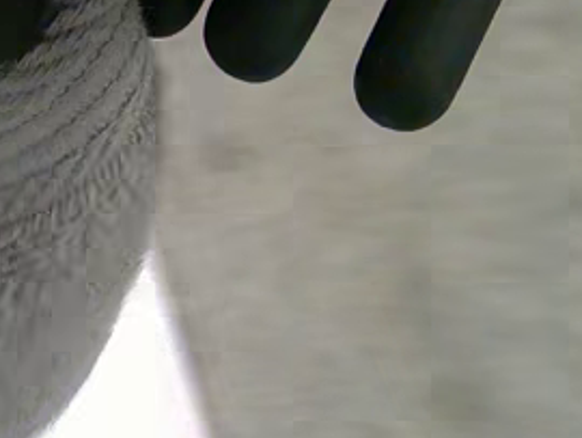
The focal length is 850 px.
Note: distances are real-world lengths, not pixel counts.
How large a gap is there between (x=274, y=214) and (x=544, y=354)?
172mm

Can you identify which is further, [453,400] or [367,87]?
[453,400]

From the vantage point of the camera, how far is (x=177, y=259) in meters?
0.572

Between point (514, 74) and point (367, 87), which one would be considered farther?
point (514, 74)

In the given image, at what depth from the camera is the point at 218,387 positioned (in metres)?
0.566

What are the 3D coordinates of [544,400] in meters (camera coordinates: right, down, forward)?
(0.136, 0.097, 0.513)

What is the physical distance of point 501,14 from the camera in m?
0.512

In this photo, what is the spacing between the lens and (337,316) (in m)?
0.544

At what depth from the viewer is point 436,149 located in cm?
52.4

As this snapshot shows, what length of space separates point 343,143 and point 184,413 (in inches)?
7.66

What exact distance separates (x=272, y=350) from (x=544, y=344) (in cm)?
15.7

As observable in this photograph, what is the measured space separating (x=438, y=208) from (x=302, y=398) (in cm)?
14.4

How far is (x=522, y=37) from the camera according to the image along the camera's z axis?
1.669ft

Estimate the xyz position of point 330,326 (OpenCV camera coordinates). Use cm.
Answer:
(2.2, 6.5, 54.5)

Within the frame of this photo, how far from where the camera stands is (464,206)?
0.521 meters

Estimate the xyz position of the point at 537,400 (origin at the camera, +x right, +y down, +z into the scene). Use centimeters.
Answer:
(13.3, 9.8, 51.4)

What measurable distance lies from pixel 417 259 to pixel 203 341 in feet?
0.484

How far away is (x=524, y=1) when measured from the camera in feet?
1.664

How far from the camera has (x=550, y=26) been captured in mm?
504

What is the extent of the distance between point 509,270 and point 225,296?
173 mm
